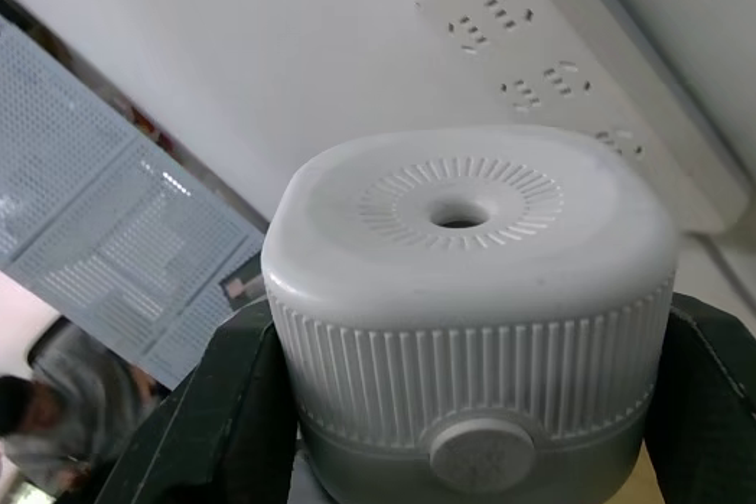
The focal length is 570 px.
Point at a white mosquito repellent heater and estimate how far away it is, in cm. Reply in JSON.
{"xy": [469, 280], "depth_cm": 6.4}
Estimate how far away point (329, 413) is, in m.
0.074
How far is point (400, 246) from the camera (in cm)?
7.2
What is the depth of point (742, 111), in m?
0.244
